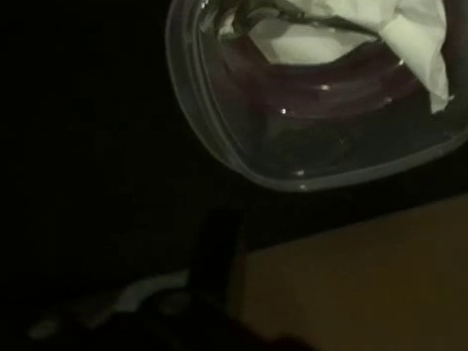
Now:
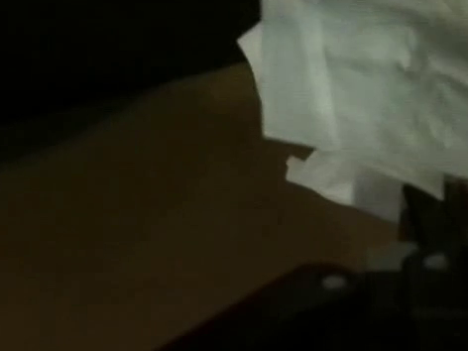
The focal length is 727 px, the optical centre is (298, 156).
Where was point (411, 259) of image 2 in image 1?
on the gripper
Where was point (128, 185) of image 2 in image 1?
out of view
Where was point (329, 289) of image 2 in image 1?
on the gripper
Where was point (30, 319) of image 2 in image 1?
out of view
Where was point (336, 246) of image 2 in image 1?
out of view
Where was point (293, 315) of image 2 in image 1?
on the gripper
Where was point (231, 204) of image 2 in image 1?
out of view
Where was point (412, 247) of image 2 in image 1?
on the gripper
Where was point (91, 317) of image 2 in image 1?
out of view
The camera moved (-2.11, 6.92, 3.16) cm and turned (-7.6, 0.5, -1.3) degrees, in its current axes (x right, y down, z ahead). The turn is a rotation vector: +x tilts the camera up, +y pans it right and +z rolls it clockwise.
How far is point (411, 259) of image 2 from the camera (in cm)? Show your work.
In image 1: it moves with the camera, so can't triangulate
Depth by eye: about 13.0 cm
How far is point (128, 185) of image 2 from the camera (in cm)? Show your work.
In image 1: out of view, so can't triangulate
Depth by eye: about 47.3 cm
